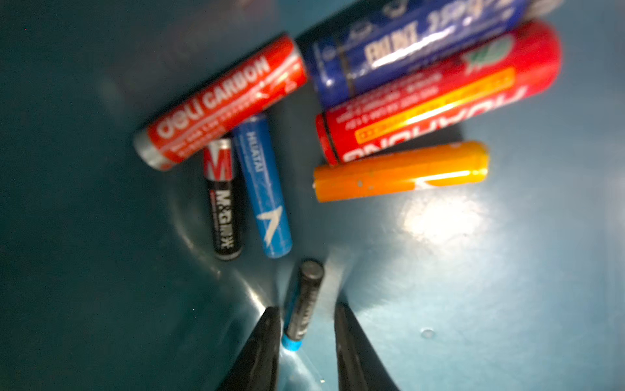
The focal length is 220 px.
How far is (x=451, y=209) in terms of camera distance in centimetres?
6.8

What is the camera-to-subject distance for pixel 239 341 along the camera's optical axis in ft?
0.30

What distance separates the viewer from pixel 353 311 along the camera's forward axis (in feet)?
0.30

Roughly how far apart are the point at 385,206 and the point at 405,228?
10 millimetres

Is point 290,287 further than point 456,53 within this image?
Yes

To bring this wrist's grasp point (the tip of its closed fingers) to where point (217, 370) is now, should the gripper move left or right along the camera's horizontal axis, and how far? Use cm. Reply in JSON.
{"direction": "left", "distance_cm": 3.4}

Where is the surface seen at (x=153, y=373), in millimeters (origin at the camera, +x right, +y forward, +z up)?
(-47, 65, -51)

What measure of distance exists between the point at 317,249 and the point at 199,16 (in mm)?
73

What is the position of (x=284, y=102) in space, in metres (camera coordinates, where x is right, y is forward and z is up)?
(-0.007, 0.061, 0.024)

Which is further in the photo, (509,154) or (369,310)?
(369,310)

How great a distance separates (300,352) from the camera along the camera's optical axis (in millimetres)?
109

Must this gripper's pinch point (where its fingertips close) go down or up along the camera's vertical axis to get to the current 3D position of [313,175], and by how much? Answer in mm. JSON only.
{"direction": "up", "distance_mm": 55}

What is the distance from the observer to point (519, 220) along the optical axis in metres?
0.07

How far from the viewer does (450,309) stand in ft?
0.28

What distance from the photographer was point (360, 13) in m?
0.05

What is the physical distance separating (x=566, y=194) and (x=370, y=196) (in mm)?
53

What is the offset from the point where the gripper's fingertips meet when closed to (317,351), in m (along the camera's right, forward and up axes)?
(0.004, 0.012, -0.022)

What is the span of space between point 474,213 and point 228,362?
0.329ft

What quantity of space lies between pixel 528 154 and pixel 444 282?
47 mm

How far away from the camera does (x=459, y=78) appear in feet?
0.15

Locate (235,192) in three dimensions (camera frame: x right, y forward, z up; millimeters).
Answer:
(-24, 72, 0)

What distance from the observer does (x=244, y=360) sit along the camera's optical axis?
65mm

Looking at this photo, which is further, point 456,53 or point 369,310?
point 369,310

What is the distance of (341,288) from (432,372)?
6.2 centimetres

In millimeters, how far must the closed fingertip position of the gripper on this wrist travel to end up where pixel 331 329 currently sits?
13
